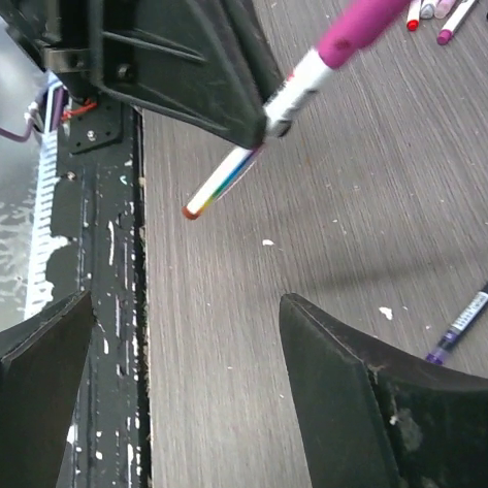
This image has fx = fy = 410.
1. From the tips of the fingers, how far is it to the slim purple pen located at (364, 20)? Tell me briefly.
10.3 cm.
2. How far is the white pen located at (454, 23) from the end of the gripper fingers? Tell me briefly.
Looks like 37.6 cm.
